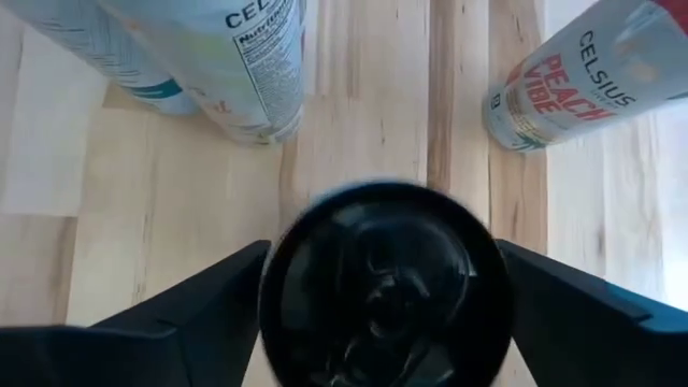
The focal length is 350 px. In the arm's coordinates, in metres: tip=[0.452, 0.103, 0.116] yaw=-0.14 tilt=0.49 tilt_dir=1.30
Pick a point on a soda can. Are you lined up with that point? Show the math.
Soda can: at (72, 20)
Where the gripper would land: (384, 253)
Error right in the picture ≈ -0.107 m
Error up in the picture ≈ 0.078 m
Picture right, in the arm's axes = (cos(yaw), sin(yaw)) = (cos(-0.14), sin(-0.14)) = (0.990, -0.140)
Picture up, in the arm's axes = (-sin(yaw), cos(yaw)) = (0.140, 0.990)
Move = error right × picture right + error up × picture up = -0.107 × (0.990, -0.140) + 0.078 × (0.140, 0.990) = (-0.095, 0.092) m
New position = tip + move = (0.452, 0.103) + (-0.095, 0.092) = (0.357, 0.195) m
Length of the move = √((-0.095)² + 0.092²) = 0.132 m
Lined up (within 0.02 m)? 0.132 ≥ 0.02, so no
